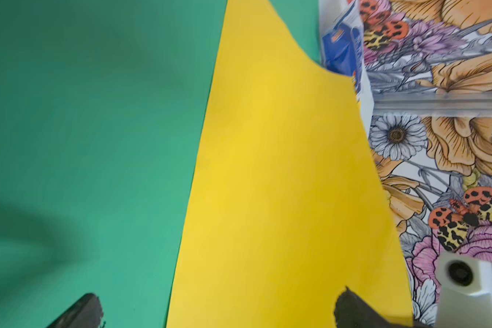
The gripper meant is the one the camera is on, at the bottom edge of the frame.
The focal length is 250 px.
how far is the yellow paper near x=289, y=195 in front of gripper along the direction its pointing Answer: About 144 mm, forward only.
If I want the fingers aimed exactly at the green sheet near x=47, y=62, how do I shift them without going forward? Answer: Slide 65 mm left and 80 mm up.
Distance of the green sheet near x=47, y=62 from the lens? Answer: It's 92 mm away.
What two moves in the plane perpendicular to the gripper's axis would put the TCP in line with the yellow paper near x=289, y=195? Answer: You'd move 66 mm right and 43 mm down.
